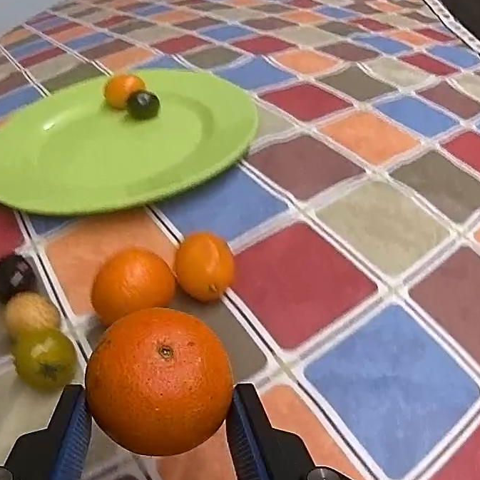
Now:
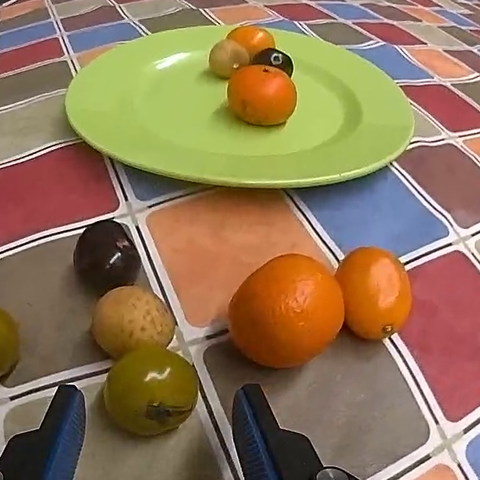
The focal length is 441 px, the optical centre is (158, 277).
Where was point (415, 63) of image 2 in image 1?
[281, 67]
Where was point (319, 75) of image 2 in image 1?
[185, 102]
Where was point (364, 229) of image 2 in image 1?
[211, 220]
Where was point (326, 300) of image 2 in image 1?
[155, 276]
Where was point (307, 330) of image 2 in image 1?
[138, 297]
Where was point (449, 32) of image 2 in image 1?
[325, 28]
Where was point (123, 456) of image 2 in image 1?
[35, 409]
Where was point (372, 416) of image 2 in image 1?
hidden
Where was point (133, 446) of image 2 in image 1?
[42, 402]
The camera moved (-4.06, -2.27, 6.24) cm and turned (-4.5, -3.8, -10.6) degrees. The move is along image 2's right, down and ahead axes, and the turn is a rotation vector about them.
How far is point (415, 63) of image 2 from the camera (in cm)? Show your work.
In image 1: (281, 67)
Lens distortion: too large to triangulate
Depth ≈ 32.3 cm
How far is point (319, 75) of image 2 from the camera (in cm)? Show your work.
In image 1: (185, 102)
Lens distortion: too large to triangulate
Depth ≈ 27.8 cm
